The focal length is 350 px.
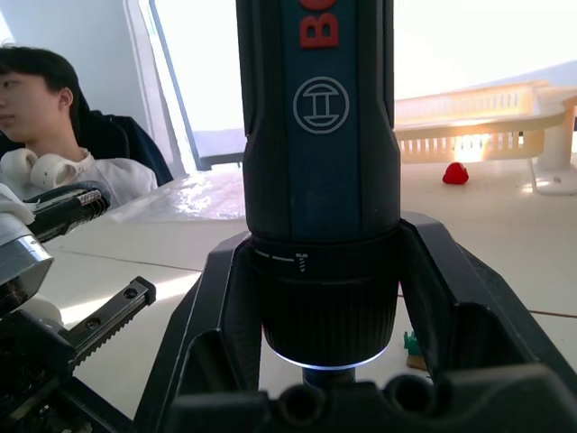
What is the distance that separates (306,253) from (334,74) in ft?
0.12

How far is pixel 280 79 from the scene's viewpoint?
69 millimetres

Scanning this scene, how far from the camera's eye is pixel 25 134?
87.6cm

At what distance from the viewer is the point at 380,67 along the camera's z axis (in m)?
0.07

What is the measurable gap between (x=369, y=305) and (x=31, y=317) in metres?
0.12

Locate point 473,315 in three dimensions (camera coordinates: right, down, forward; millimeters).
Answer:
(32, 17, 60)

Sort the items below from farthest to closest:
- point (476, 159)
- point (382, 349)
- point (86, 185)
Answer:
point (476, 159)
point (86, 185)
point (382, 349)

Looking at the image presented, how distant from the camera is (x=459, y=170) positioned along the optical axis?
49.1cm

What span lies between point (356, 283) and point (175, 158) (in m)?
1.11

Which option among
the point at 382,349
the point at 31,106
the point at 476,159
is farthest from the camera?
the point at 31,106

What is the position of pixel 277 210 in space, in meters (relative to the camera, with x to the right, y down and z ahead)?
(-0.002, -0.001, 0.076)

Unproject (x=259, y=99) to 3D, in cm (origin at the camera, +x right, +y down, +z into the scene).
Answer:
(-0.6, -2.4, 7.2)

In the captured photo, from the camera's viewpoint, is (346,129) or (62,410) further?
(62,410)

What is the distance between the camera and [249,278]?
0.271 ft

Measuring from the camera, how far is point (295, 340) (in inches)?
3.31

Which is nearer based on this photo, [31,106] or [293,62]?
[293,62]

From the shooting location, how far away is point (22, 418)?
4.46 inches

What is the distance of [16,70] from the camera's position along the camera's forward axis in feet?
2.69

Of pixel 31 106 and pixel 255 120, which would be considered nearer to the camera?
pixel 255 120

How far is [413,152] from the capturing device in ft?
1.44

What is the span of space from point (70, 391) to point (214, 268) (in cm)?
8.8
